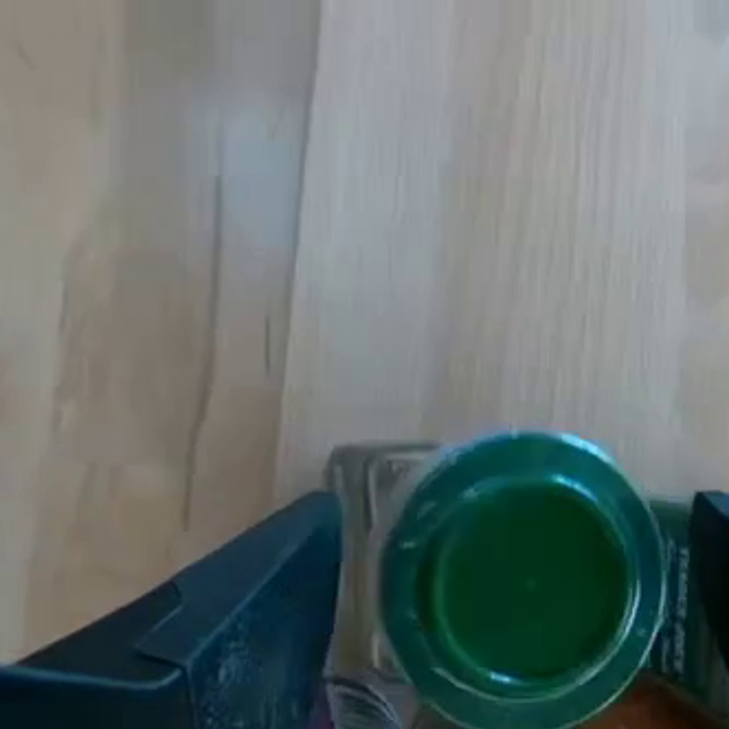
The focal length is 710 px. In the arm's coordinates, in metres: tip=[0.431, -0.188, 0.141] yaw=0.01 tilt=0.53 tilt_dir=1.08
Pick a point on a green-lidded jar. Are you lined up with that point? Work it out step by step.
Green-lidded jar: at (523, 556)
Spot straight below the gripper: (520, 517)
Error right in the image ~ -0.002 m
Error up in the image ~ -0.005 m
Image right, in the arm's axes = (cos(yaw), sin(yaw)) = (cos(0.01), sin(0.01)) = (1.000, 0.010)
Image up, in the arm's axes = (-sin(yaw), cos(yaw)) = (-0.010, 1.000)
Move = error right * image right + error up * image up = -0.002 * (1.000, 0.010) + (-0.005) * (-0.010, 1.000) = (-0.002, -0.005) m
New position = tip + move = (0.431, -0.188) + (-0.002, -0.005) = (0.429, -0.193) m
Distance to move = sqrt((-0.002)**2 + (-0.005)**2) = 0.005 m
Lined up (within 0.02 m)? 0.005 < 0.02, so yes
